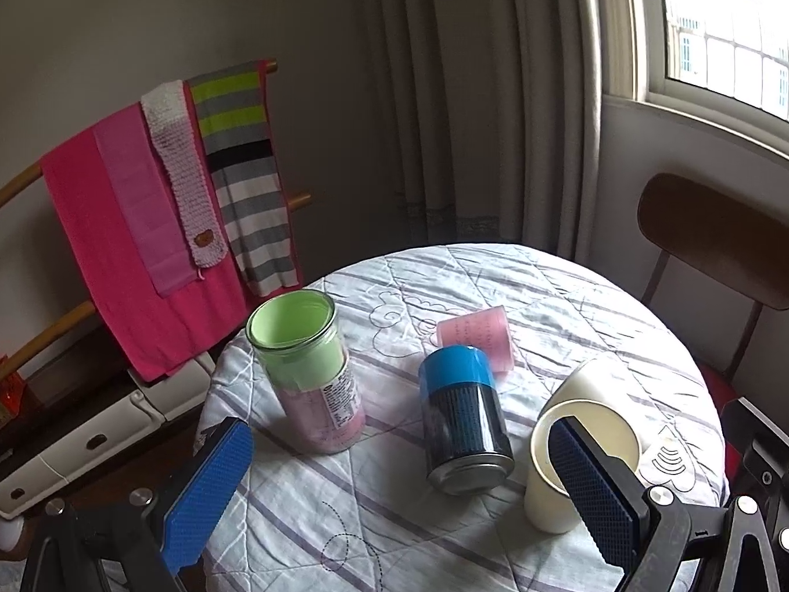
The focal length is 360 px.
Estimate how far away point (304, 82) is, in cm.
110.1
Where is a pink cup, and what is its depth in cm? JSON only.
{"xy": [485, 331], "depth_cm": 31.3}
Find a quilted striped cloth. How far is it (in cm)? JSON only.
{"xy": [230, 103], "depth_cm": 78.2}
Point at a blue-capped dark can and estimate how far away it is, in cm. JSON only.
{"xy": [469, 452], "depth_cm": 21.8}
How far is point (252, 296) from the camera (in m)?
1.09
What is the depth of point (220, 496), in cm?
8.3
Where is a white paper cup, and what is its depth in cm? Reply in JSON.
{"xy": [549, 507], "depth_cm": 17.9}
